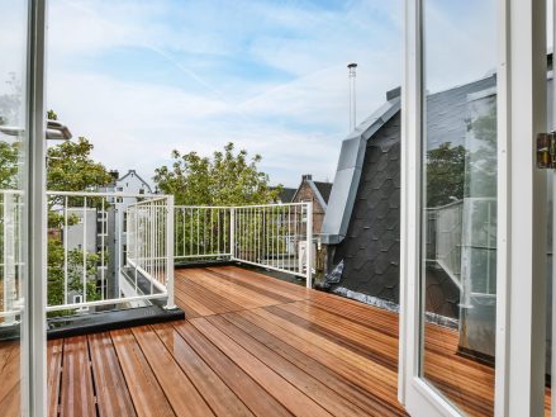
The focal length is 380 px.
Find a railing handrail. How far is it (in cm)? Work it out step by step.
Location: (104, 194)
Opposite edges: (46, 192), (164, 195)
Span in the image = √((164 − 46)² + (195 − 192)²) = 118 px
Actual span ≈ 89.0 cm
Distance from the camera = focal length × actual span ÷ span in the image = 380 × 89.0 ÷ 118 = 286.6 cm
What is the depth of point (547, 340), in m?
1.348
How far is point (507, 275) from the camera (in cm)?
138.8
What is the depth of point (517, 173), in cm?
136.7
